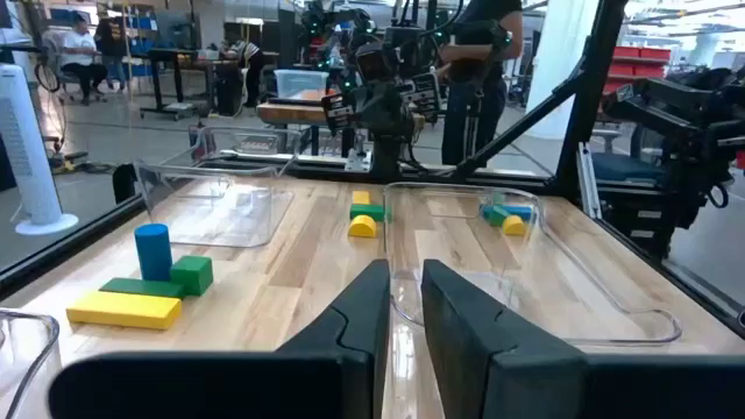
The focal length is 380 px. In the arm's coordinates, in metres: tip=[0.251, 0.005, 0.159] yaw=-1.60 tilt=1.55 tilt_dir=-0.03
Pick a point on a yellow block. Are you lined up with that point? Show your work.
Yellow block: pixel (114, 309)
Going straight down, the gripper lands: below the picture
Offset right in the picture ≈ -0.233 m
Offset up in the picture ≈ 0.180 m
Picture right, in the arm's axes = (cos(yaw), sin(yaw)) = (cos(-1.60), sin(-1.60)) = (-0.029, -1.000)
Picture up, in the arm's axes = (-sin(yaw), cos(yaw)) = (1.000, -0.029)
Move = offset right · picture right + offset up · picture up = -0.233 · (-0.029, -1.000) + 0.180 · (1.000, -0.029) = (0.187, 0.228) m
Target = tip + move = (0.251, 0.005) + (0.187, 0.228) = (0.438, 0.233) m
Distance to move = √(0.187² + 0.228²) = 0.295 m
Lined up (within 0.02 m)? 0.295 ≥ 0.02, so no
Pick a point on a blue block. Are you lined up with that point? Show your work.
Blue block: pixel (151, 233)
Going straight down, the gripper lands: below the picture
Offset right in the picture ≈ -0.225 m
Offset up in the picture ≈ 0.240 m
Picture right, in the arm's axes = (cos(yaw), sin(yaw)) = (cos(-1.60), sin(-1.60)) = (-0.029, -1.000)
Picture up, in the arm's axes = (-sin(yaw), cos(yaw)) = (1.000, -0.029)
Move = offset right · picture right + offset up · picture up = -0.225 · (-0.029, -1.000) + 0.240 · (1.000, -0.029) = (0.247, 0.218) m
Target = tip + move = (0.251, 0.005) + (0.247, 0.218) = (0.498, 0.223) m
Distance to move = √(0.247² + 0.218²) = 0.329 m
Lined up (within 0.02 m)? 0.329 ≥ 0.02, so no
